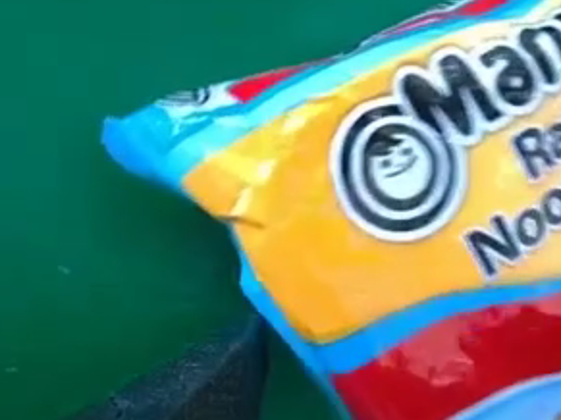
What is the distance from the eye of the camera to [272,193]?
0.307 feet

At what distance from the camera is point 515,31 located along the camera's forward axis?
10.9cm

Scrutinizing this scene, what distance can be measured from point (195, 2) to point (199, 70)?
0.48 inches

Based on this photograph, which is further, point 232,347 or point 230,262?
point 230,262

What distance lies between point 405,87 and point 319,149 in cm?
1.9

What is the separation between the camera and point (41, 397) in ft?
0.34

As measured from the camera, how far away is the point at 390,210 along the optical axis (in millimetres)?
96

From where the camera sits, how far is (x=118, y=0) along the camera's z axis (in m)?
0.11

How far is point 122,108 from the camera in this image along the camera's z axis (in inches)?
4.42

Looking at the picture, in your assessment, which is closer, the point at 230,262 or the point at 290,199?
the point at 290,199

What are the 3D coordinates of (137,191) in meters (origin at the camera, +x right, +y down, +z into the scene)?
(-0.024, -0.003, 0.112)

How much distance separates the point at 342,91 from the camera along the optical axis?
3.88 inches

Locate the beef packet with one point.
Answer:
(521, 170)

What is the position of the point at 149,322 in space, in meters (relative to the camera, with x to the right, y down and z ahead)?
(-0.022, 0.020, 0.112)

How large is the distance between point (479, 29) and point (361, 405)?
6.8cm

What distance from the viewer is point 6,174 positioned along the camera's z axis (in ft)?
0.34

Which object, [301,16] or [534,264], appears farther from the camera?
[301,16]
